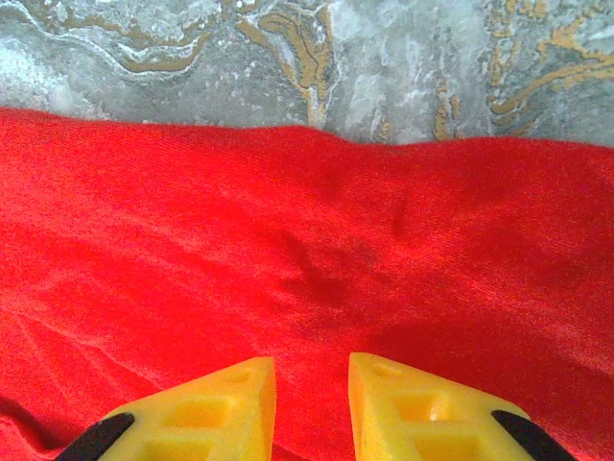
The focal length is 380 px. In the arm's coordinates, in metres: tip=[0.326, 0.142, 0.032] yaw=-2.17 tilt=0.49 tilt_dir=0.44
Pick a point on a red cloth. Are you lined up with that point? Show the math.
Red cloth: pixel (171, 254)
Where the gripper would land: (327, 353)
Error right in the picture: about -0.049 m
Error up in the picture: about 0.024 m
Picture right, in the arm's axes = (cos(yaw), sin(yaw)) = (cos(-2.17), sin(-2.17)) = (-0.564, -0.826)
Picture up, in the arm's axes = (-sin(yaw), cos(yaw)) = (0.826, -0.564)
Move = error right * picture right + error up * picture up = -0.049 * (-0.564, -0.826) + 0.024 * (0.826, -0.564) = (0.047, 0.027) m
New position = tip + move = (0.326, 0.142) + (0.047, 0.027) = (0.373, 0.169) m
Distance to move = sqrt(0.047^2 + 0.027^2) = 0.054 m
Lined up (within 0.02 m)? 0.054 >= 0.02, so no
